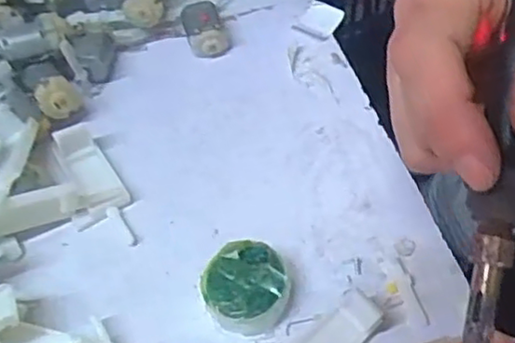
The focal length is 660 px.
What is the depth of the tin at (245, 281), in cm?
25.8
